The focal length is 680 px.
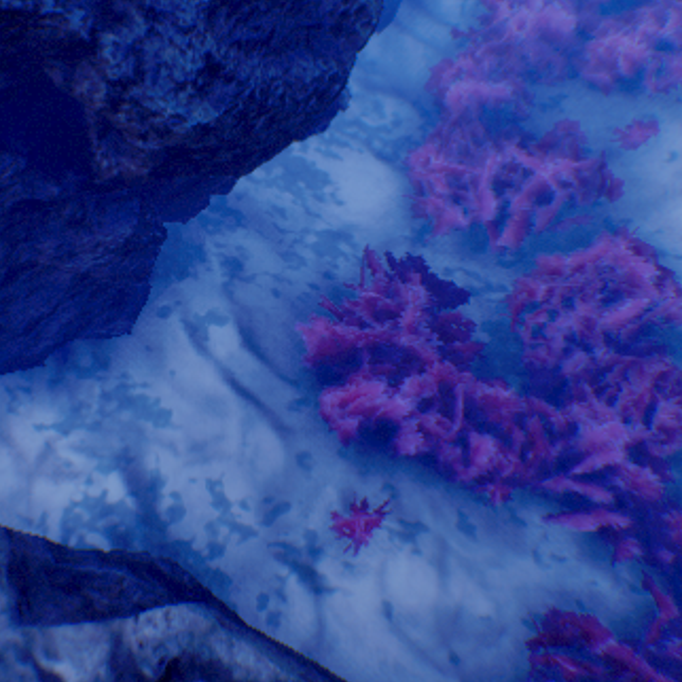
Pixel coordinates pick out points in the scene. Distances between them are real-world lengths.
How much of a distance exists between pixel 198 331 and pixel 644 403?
3991 mm

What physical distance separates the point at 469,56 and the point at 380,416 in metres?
4.93

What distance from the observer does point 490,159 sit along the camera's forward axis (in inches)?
292

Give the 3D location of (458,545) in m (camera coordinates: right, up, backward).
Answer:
(0.83, -1.52, -5.51)

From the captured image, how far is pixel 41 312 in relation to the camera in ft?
17.1

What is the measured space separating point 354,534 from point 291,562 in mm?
514

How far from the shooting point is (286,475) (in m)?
5.56

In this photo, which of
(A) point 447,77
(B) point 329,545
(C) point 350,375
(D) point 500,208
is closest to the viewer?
(B) point 329,545

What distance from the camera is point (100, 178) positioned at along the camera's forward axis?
4.38m

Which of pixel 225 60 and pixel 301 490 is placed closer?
pixel 225 60

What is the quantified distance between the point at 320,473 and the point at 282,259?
7.81ft

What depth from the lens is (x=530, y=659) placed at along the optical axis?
506 cm

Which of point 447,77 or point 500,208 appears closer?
point 500,208

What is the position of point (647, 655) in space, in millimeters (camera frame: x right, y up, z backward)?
(2002, -2100, -5233)

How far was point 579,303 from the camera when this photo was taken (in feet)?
21.7

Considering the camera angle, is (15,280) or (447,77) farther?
(447,77)

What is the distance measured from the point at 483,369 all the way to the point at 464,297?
32.0 inches

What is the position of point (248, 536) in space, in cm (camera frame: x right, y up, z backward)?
(-73, -146, -522)

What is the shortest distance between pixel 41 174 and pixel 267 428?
2.76 metres

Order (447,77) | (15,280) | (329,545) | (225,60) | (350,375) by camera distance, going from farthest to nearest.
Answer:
(447,77) > (350,375) > (329,545) > (15,280) > (225,60)

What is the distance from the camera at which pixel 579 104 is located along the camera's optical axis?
8.02 meters

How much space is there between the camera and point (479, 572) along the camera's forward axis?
213 inches

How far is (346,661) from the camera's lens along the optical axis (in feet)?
15.6
